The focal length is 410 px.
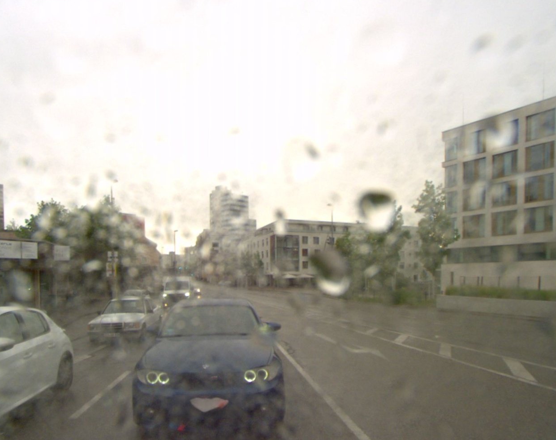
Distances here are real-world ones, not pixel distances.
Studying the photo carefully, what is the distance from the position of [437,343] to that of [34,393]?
10099 mm

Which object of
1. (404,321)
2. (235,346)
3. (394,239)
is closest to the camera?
(235,346)

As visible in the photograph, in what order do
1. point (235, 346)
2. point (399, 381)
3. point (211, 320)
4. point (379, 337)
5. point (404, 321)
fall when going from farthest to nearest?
1. point (404, 321)
2. point (379, 337)
3. point (399, 381)
4. point (211, 320)
5. point (235, 346)

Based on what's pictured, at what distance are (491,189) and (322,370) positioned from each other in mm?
49635

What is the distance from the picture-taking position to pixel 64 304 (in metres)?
30.5

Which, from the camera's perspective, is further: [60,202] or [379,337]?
[60,202]

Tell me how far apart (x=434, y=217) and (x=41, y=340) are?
24.2 metres

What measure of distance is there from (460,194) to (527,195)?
715cm

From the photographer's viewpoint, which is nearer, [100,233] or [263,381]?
[263,381]

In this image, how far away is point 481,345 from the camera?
11.1 metres

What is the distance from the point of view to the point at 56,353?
558cm

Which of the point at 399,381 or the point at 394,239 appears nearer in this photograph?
the point at 399,381

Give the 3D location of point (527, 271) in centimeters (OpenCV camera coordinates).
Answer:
(2643, 597, 4736)

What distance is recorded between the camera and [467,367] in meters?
8.24

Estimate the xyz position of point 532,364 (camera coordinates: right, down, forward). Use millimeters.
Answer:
(5052, 2964, 8544)

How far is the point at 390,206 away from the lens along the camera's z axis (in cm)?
3151

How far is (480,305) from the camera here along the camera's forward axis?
2054 cm

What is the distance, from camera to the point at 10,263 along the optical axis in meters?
19.7

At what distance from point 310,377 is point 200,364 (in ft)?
11.9

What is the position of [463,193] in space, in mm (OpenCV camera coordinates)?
(21889, -2545, 53885)

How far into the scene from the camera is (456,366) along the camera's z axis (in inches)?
328

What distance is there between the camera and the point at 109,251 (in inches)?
1534

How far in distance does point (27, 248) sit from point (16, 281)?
375 cm
